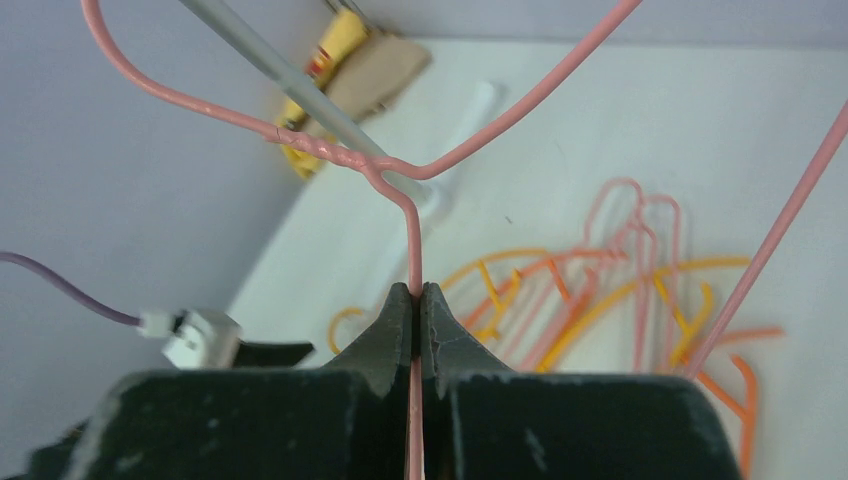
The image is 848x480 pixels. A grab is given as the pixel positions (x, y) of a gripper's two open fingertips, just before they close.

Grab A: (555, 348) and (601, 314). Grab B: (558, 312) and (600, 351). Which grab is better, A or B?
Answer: B

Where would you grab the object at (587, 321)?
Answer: [[568, 319], [591, 341]]

